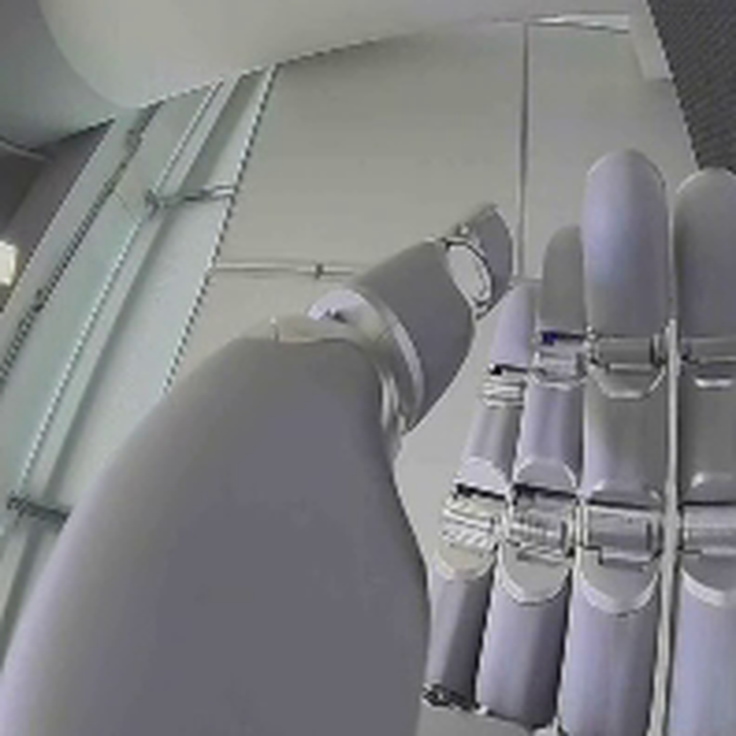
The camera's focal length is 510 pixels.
(1) Estimate the distance between the camera and point x=224, y=35. (Unit: m) A rough figure will do.
Solution: Seen from the camera, point x=224, y=35 lies at a depth of 1.4 metres.
(2) Now find how far point x=288, y=169 is from point x=53, y=403. (Unit: m) A rough figure will do.
Solution: The real-world distance between point x=53, y=403 and point x=288, y=169 is approximately 1.0 metres.
(3) Does point x=53, y=403 or point x=425, y=16 sit farther from the camera?
Solution: Between point x=53, y=403 and point x=425, y=16, the one lying at greater depth is point x=53, y=403.
(4) What's the length of the vector from point x=42, y=146 to point x=533, y=217, in m? A rough figure will do.
Solution: The estimated distance from point x=533, y=217 to point x=42, y=146 is 1.9 metres.
(5) Compute the depth of point x=403, y=24 in camera coordinates. (Unit: m) A rough figure will do.
Solution: Measured from the camera, point x=403, y=24 is 1.3 metres away.
(6) how far away is point x=224, y=35 from point x=425, y=16
(Unit: m) A rough figure will do.
Solution: The real-world distance between point x=425, y=16 and point x=224, y=35 is approximately 0.6 metres.
(7) Tell me the distance from the viewpoint to point x=533, y=217. (Unit: m) A rough figure will do.
Solution: The distance between the lens and point x=533, y=217 is 1.2 metres.
(8) How much distance separates the camera from point x=42, y=146, in m? A rough figure will do.
Solution: From the lens, point x=42, y=146 is about 1.8 metres away.
